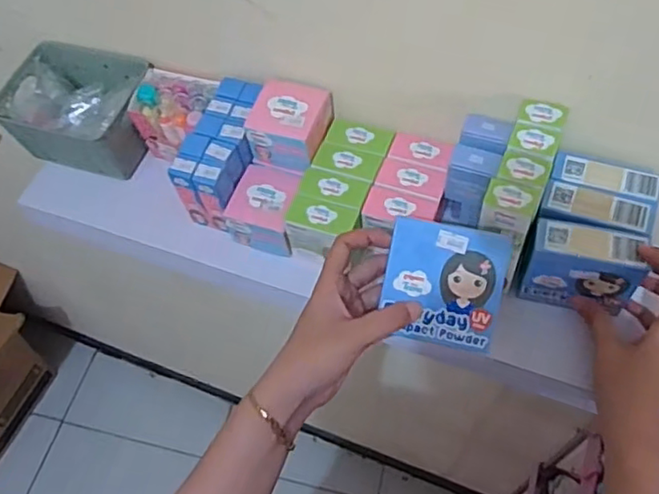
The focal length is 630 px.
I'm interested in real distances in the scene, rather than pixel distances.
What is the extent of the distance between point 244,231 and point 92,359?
3.760 ft

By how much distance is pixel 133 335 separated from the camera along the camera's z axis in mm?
1570

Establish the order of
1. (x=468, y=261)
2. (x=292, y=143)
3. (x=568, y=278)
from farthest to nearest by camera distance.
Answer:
(x=292, y=143) > (x=568, y=278) > (x=468, y=261)

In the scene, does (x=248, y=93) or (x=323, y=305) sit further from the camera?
(x=248, y=93)

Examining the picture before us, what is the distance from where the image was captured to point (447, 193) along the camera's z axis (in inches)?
21.00

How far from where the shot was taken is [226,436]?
17.24 inches

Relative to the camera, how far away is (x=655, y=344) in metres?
0.45

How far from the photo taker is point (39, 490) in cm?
141.2

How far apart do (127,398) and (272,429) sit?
125.9cm

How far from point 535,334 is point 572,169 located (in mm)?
144

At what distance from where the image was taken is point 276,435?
17.38 inches

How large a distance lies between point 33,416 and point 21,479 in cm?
13.8

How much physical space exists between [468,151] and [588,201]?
10.1 cm

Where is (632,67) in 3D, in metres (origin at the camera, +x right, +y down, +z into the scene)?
(0.252, -0.149, 0.519)

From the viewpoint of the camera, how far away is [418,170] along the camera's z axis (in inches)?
21.67

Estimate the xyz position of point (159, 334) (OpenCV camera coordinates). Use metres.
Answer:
(-0.434, 0.225, 1.602)

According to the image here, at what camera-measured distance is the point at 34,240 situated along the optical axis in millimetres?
1390

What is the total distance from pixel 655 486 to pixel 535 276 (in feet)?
0.56

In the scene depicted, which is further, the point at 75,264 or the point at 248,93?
the point at 75,264

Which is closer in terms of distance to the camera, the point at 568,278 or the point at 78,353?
the point at 568,278

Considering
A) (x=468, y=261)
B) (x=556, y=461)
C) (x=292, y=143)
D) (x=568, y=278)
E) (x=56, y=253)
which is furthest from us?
(x=56, y=253)

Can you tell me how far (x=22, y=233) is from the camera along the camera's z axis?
1.38m

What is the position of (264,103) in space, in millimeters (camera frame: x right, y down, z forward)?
(-58, -130, 564)
